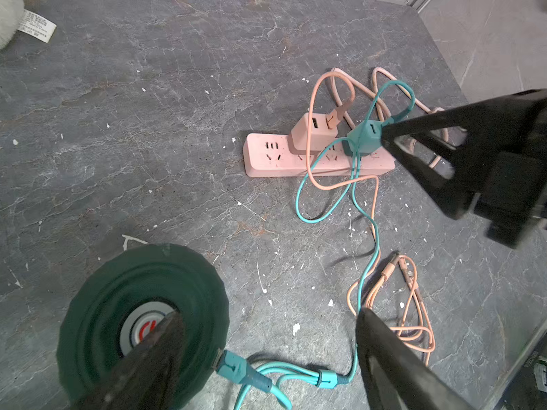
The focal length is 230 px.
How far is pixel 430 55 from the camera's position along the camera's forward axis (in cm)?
56.0

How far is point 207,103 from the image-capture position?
0.286 metres

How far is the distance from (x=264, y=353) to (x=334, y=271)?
11.9 cm

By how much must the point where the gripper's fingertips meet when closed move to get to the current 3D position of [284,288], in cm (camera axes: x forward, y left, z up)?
(16.4, -1.4, -4.0)

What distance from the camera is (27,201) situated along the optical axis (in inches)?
7.64

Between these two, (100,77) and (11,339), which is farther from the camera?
(100,77)

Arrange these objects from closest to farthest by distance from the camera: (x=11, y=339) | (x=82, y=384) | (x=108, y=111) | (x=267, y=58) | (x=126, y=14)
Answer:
(x=82, y=384) < (x=11, y=339) < (x=108, y=111) < (x=126, y=14) < (x=267, y=58)

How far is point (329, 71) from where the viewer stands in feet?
1.302

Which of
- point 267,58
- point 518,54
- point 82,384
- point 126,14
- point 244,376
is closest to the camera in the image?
point 82,384

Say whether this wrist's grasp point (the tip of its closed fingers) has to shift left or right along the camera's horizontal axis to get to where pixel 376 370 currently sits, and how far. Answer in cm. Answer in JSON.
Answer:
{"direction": "right", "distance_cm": 3.8}

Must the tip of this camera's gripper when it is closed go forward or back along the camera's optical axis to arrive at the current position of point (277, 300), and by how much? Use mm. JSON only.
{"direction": "forward", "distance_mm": 157}

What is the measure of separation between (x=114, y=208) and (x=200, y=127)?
126 mm

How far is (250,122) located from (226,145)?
4.9 centimetres

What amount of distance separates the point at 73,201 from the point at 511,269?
2.207 feet

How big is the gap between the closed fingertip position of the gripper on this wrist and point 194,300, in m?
0.048

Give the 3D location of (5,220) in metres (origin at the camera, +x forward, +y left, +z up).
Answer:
(0.186, 0.222, -0.012)

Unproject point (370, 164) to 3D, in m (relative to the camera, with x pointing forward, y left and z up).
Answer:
(0.329, -0.138, 0.054)

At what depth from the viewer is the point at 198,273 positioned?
12.9cm

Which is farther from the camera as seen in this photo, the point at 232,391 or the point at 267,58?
the point at 267,58

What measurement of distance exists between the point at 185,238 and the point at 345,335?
20.9 centimetres

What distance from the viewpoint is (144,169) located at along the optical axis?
9.35 inches

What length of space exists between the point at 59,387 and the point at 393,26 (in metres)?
0.775

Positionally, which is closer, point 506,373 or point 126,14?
point 126,14

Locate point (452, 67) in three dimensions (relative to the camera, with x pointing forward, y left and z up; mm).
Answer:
(621, -487, 351)

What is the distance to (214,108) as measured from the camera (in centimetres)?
28.8

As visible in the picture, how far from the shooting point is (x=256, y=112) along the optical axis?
1.021ft

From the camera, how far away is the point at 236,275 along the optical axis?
24.4 centimetres
